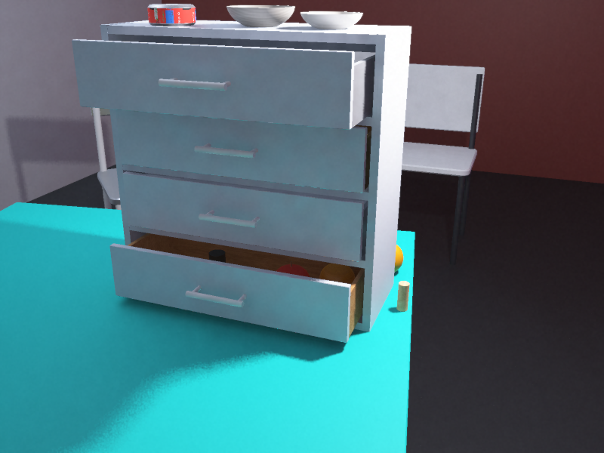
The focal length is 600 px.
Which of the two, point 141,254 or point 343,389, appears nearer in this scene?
point 343,389

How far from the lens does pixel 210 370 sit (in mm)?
1010

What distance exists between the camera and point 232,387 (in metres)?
0.967

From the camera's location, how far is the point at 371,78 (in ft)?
3.195

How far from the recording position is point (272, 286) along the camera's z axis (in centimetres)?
107.2

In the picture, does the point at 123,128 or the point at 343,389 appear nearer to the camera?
the point at 343,389

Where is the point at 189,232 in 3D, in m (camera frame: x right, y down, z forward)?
(-0.220, 0.011, 1.175)

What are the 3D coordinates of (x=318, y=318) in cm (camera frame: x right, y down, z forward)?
(2.9, 16.1, 106.2)

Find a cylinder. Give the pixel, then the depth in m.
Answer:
[402,296], 1.180 m

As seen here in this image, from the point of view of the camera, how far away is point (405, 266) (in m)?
1.386

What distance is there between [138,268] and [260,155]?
0.337 metres

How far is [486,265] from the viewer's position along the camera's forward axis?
2.810m

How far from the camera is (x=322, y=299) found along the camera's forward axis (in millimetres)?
1045

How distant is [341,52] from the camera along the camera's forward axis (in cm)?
85.2

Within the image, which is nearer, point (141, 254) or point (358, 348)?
point (358, 348)

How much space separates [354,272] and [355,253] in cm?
18.4

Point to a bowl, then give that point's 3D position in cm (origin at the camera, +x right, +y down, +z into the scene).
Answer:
[331, 20], at (4.8, -33.9, 99.2)

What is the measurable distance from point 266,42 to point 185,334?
59.3 cm

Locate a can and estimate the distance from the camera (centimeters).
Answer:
(171, 14), 106.5 centimeters

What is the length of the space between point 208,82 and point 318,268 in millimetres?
503
